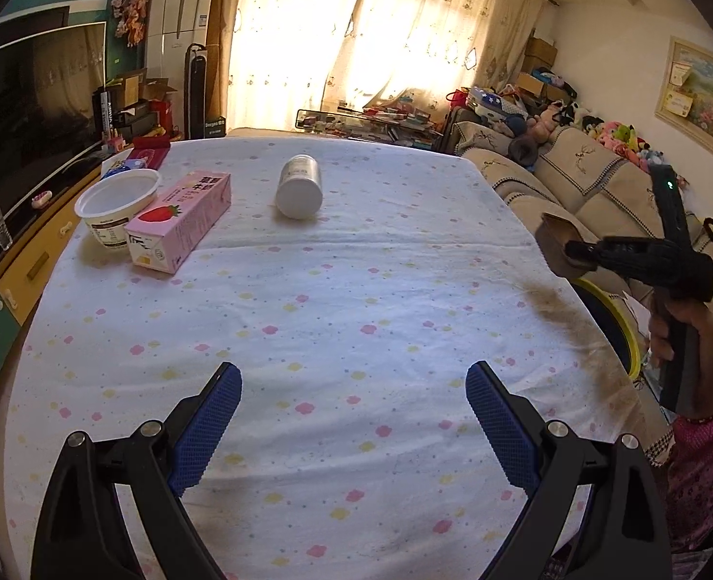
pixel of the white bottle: column 300, row 187
